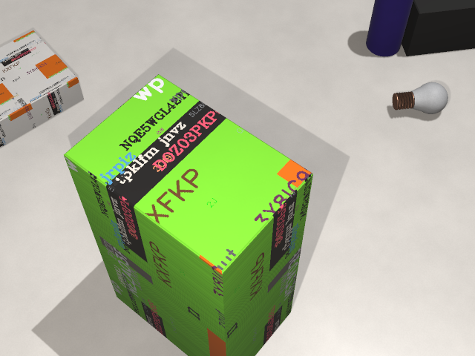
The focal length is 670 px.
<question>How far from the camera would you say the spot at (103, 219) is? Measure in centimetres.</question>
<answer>34.8cm.</answer>
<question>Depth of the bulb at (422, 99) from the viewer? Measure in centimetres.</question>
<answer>52.6cm.</answer>
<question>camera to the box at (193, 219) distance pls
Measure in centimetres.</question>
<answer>29.7cm.</answer>
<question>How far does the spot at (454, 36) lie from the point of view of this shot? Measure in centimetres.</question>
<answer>56.5cm.</answer>
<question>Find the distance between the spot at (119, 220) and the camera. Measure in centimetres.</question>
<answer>33.0cm.</answer>
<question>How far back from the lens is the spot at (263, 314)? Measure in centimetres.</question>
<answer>38.9cm.</answer>
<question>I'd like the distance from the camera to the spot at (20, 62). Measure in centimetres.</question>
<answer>53.8cm.</answer>
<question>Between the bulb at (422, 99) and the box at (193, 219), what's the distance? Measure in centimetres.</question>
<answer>29.3cm.</answer>
